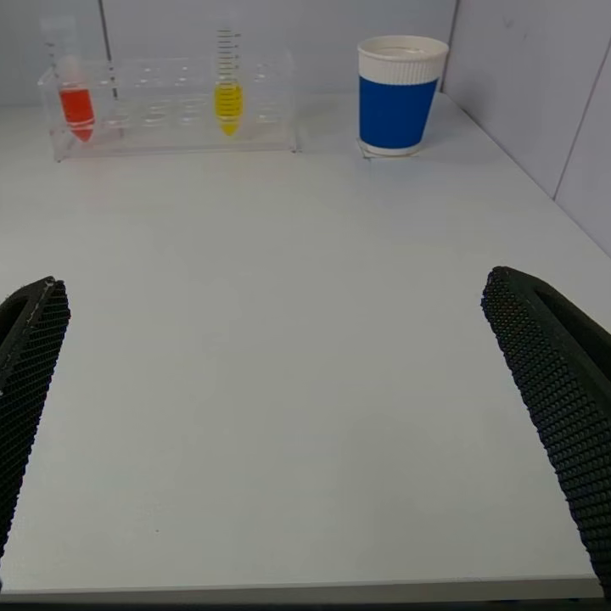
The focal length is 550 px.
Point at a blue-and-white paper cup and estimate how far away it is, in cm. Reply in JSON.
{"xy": [400, 60], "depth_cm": 45.4}
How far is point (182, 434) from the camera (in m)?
0.268
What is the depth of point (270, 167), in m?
0.506
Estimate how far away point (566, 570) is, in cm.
20.9
